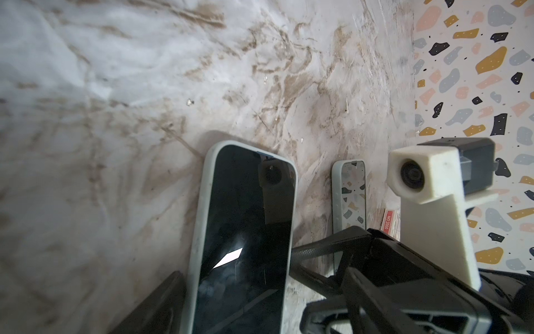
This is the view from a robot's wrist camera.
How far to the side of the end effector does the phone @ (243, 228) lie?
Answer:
1.2 cm left
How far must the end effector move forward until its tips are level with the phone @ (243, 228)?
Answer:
2.3 cm
